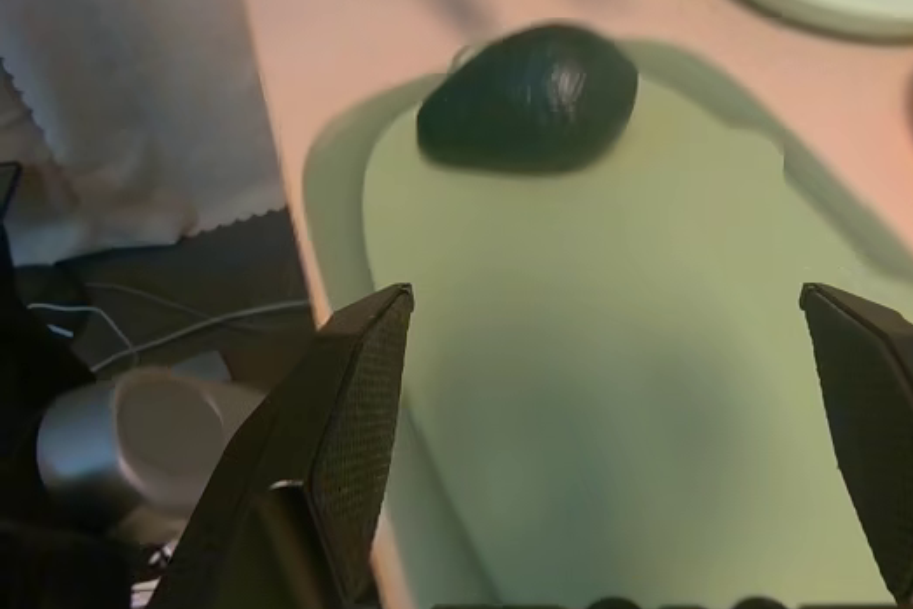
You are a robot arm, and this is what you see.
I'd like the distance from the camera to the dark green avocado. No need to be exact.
26 cm
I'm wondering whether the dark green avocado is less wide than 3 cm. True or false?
false
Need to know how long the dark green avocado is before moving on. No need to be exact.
8 cm
